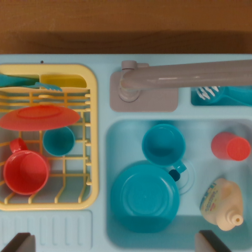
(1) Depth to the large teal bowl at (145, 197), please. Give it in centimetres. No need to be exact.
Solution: It's 47cm away.
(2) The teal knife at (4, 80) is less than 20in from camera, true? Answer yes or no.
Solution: Yes
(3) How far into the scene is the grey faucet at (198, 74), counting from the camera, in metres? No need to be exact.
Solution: I'd say 0.23m.
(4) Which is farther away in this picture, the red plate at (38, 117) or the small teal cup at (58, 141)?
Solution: It would be the small teal cup.
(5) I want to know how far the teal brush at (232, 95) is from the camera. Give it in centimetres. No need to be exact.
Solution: About 41cm.
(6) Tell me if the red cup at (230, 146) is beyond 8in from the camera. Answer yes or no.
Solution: Yes
